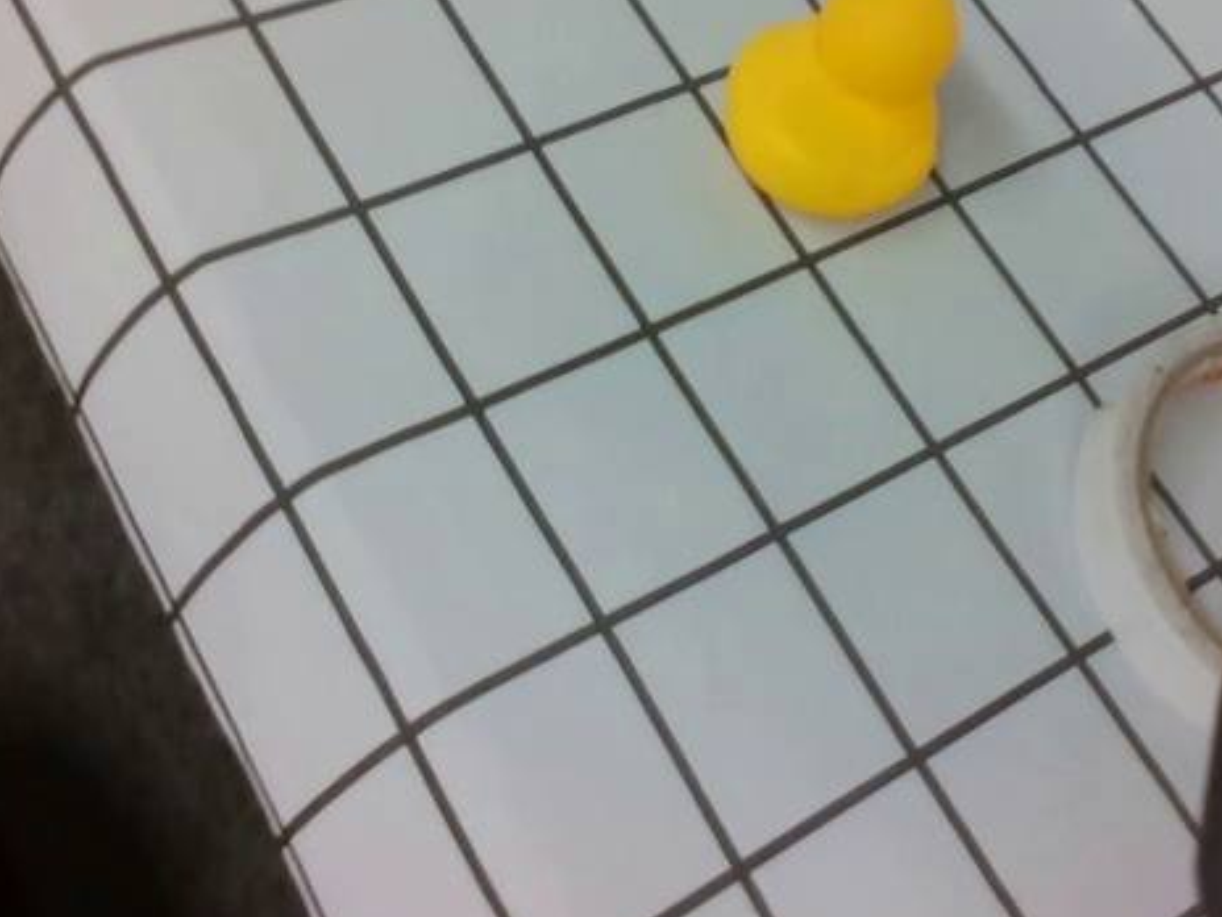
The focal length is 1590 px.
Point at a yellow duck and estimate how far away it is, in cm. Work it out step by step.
Position in the image: (833, 117)
Edge pixels: (745, 172), (956, 33)
Apparent size = √((956 - 745)² + (172 - 33)²) = 253 px
Physical size ≈ 5.2 cm
Depth = focal length · physical size / apparent size = 1590 · 5.2 / 253 = 32.7 cm
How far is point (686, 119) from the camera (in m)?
0.348
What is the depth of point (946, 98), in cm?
36.7
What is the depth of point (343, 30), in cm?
34.0
